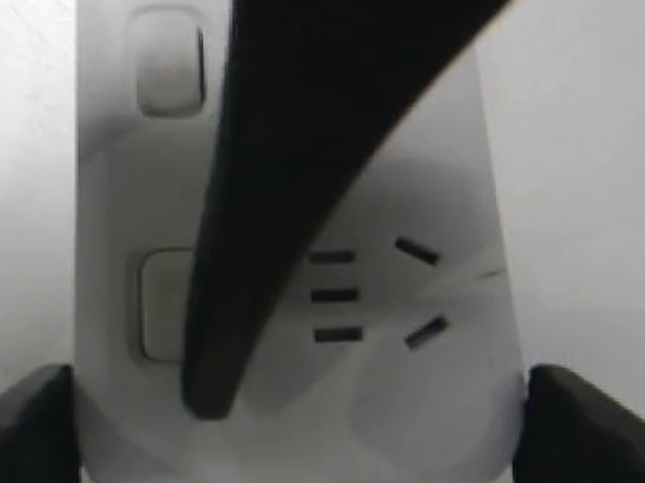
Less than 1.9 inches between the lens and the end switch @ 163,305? Nope
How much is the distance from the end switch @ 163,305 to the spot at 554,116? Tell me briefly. From the end switch @ 163,305 to the spot at 554,116 it is 4.0 inches.
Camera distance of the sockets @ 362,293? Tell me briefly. The sockets @ 362,293 has a depth from the camera of 4.8 inches.
